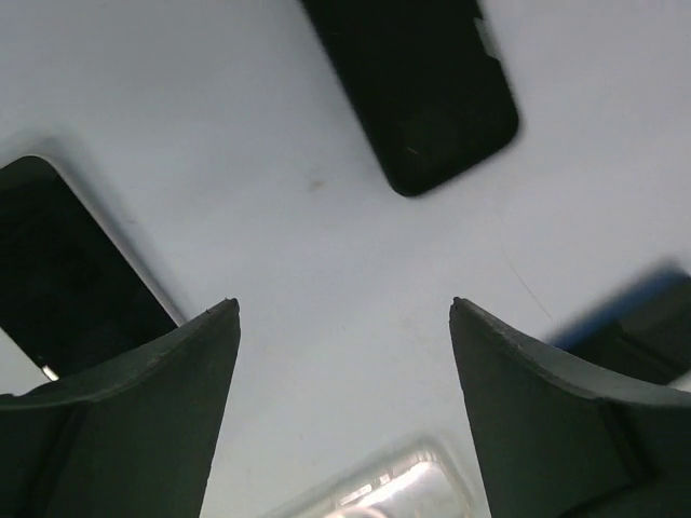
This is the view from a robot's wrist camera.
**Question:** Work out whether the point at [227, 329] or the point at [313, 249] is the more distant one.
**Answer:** The point at [313, 249]

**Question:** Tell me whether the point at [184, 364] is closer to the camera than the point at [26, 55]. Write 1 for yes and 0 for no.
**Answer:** 1

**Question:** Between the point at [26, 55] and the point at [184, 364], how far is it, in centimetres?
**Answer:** 17.1 centimetres

